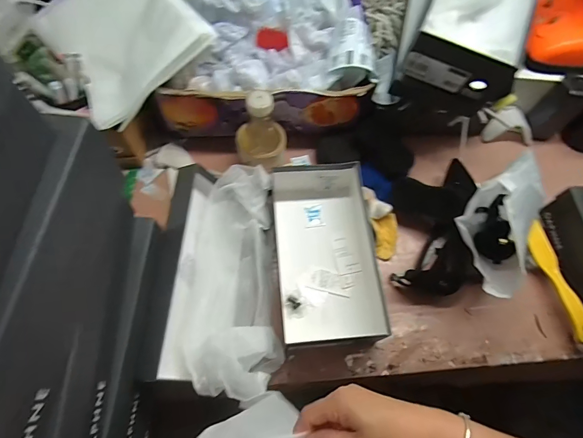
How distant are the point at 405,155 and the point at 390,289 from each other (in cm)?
25.3

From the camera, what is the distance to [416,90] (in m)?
0.633

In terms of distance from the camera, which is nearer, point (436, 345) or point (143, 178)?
point (436, 345)

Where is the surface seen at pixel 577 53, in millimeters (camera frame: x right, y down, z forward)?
(545, -315, 689)

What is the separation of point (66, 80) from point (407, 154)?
2.031ft

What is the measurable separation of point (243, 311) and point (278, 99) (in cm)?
36.6

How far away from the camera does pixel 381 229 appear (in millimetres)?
670

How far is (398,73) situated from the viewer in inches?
23.74

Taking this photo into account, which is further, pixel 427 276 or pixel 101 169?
pixel 427 276

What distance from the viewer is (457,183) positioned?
2.157 ft

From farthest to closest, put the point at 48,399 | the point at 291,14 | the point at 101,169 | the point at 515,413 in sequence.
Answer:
the point at 515,413 → the point at 291,14 → the point at 101,169 → the point at 48,399

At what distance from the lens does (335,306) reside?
0.611 metres

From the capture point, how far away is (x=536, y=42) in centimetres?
71.1

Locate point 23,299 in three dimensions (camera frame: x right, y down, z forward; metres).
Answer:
(-0.188, 0.056, 0.253)

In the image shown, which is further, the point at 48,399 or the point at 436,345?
the point at 436,345

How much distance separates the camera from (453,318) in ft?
2.018

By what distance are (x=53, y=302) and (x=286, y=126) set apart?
1.715 ft

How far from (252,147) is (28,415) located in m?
0.485

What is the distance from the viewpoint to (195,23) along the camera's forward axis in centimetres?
59.3

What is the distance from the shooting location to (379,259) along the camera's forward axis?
2.157 feet

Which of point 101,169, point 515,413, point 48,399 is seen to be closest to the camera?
point 48,399

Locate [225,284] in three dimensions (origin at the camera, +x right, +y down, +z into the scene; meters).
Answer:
(-0.108, 0.106, 0.590)

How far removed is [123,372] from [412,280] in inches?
17.15
